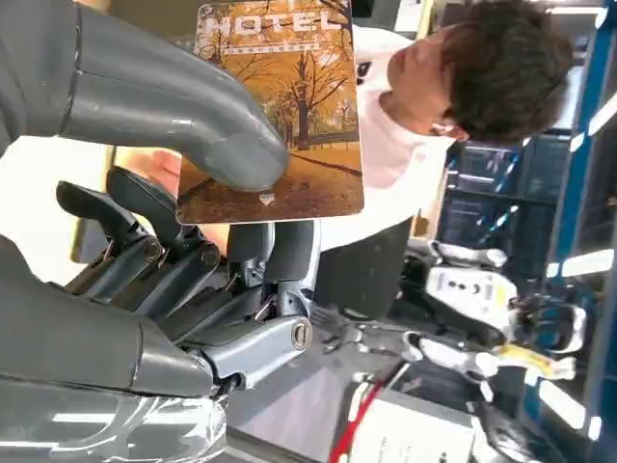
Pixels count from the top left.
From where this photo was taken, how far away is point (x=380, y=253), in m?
Roughly 1.13 m

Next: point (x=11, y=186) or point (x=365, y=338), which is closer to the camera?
Point (x=11, y=186)

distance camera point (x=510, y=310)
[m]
Roughly 1.88 m

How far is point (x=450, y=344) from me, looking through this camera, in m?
Roughly 1.83 m

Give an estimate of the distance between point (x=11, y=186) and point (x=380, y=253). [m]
Roughly 0.91 m

